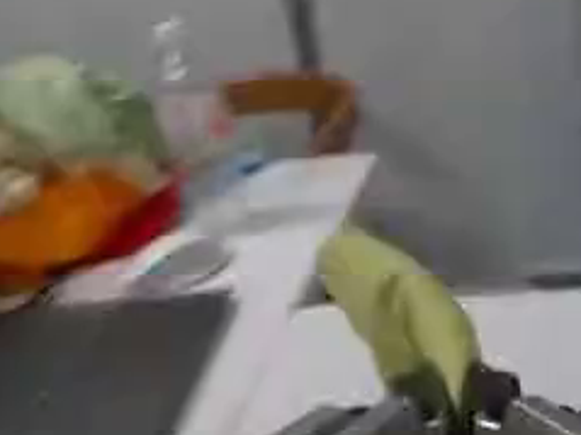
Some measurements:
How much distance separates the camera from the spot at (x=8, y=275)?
0.858 meters
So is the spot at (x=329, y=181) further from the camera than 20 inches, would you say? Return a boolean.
True
